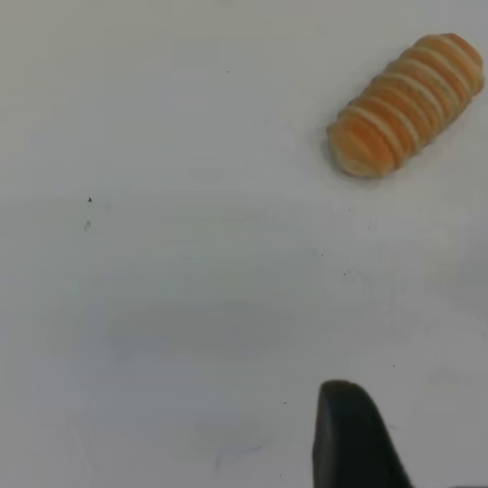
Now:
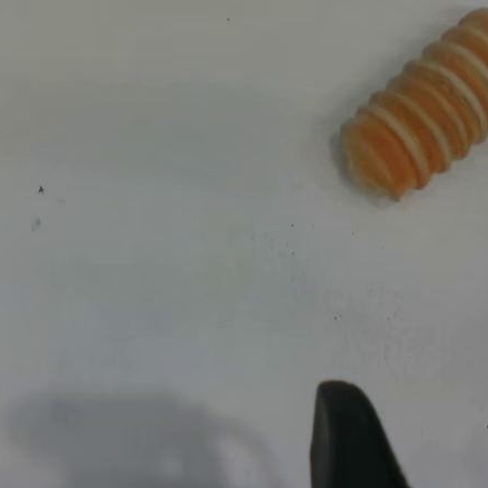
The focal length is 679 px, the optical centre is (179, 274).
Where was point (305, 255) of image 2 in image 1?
[311, 229]
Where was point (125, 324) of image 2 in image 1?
[166, 293]
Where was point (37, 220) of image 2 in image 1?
[87, 222]
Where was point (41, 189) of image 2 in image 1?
[89, 199]
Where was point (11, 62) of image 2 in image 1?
[60, 113]
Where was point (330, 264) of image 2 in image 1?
[333, 234]
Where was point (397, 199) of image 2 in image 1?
[380, 176]
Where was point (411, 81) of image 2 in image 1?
[378, 86]
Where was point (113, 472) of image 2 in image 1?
[167, 412]
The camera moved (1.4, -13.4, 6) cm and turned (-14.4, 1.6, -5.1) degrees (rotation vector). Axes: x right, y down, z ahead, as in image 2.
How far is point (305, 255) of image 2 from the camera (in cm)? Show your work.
Same point in image 1: (311, 229)
Lens distortion: small
With the camera's turn undone = (311, 229) rotated by (14.4, -1.6, 5.1) degrees = (309, 64)
Parallax in y = 64 − 255 = -191 px
Pixels from centre = 64 − 274 = -210 px
Depth = (focal length × move down − pixels from centre × move ahead) / parallax = (679 × (-13.4) − (-210) × 6) / (-191) = (-9098.6 − (-1260)) / (-191) = -7838.6 / (-191) = 41.0 cm
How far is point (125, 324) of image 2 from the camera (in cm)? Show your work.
Same point in image 1: (166, 293)
Lens distortion: small
With the camera's turn undone = (166, 293) rotated by (14.4, -1.6, 5.1) degrees = (152, 118)
Parallax in y = 118 − 324 = -206 px
Pixels from centre = 118 − 274 = -156 px
Depth = (focal length × move down − pixels from centre × move ahead) / parallax = (679 × (-13.4) − (-156) × 6) / (-206) = (-9098.6 − (-936)) / (-206) = -8162.6 / (-206) = 39.6 cm
